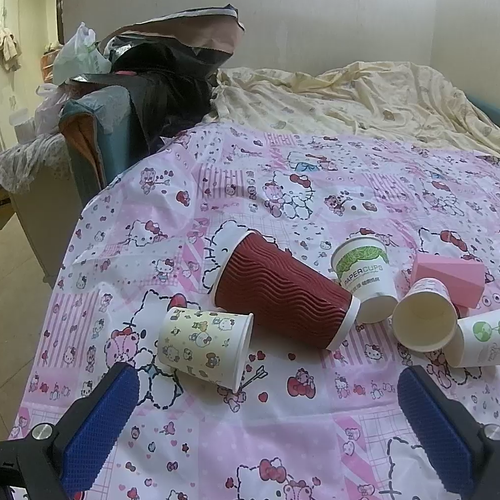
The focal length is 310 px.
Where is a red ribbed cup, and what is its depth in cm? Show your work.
Position in the image: (294, 301)
Opposite edges: (227, 263), (342, 336)
Size in the image = sqrt((342 - 227)**2 + (336 - 263)**2) = 136 px
Physical size ~ 12.4 cm
Depth = focal length * physical size / size in the image = 310 * 12.4 / 136 = 28.3 cm
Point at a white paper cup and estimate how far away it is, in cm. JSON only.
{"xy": [424, 317], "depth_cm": 28.1}
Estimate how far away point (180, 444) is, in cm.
21.4
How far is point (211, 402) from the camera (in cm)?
24.9
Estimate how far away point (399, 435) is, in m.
0.236
